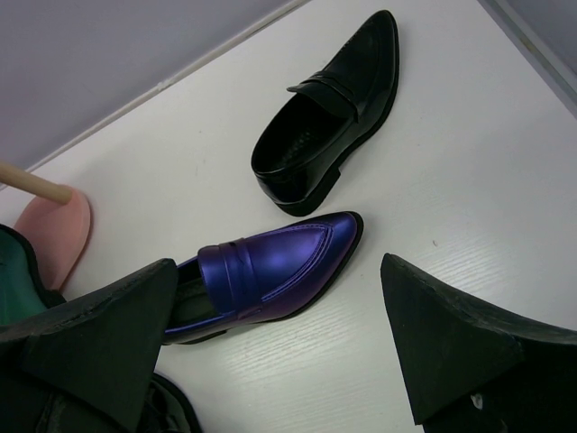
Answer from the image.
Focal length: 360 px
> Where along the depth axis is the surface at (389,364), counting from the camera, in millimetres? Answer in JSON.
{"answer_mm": 380}
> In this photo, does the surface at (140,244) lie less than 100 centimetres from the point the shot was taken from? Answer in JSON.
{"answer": true}
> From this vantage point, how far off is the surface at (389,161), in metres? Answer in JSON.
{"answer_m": 0.448}
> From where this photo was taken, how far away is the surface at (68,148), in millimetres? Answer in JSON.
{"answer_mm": 716}
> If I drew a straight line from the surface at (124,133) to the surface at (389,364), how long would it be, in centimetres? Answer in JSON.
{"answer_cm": 59.2}
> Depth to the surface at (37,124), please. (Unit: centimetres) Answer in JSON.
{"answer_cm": 67.9}
